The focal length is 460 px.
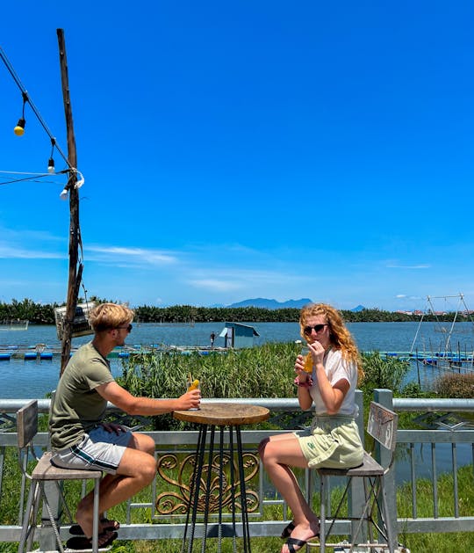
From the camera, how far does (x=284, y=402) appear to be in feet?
10.6

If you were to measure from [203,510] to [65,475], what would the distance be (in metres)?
1.25

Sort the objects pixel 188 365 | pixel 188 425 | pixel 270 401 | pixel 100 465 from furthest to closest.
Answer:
pixel 188 365 > pixel 188 425 > pixel 270 401 > pixel 100 465

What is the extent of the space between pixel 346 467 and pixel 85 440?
1.44 metres

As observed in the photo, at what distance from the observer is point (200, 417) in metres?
2.47

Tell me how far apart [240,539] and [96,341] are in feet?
8.36

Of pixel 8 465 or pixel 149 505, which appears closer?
pixel 149 505

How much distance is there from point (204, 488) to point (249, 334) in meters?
27.3

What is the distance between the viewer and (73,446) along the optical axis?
248 cm

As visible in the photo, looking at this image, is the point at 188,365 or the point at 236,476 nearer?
the point at 236,476

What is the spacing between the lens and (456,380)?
16.4 m

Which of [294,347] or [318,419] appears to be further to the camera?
[294,347]

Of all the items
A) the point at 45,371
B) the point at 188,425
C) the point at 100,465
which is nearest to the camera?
the point at 100,465

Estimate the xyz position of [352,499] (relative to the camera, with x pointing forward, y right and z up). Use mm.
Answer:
(3188, 803, -1551)

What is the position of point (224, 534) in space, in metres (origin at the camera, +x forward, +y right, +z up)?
(3.16, -0.09, -1.77)

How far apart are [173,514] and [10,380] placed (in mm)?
21823

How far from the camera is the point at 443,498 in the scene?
5.92 meters

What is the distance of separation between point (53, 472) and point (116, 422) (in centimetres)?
81

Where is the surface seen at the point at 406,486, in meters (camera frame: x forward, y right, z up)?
(6.32, 2.34, -2.90)

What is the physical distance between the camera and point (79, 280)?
914 centimetres

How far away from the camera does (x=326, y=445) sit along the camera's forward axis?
256 centimetres

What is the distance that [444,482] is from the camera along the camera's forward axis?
6.66 meters

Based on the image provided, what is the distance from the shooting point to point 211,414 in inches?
102
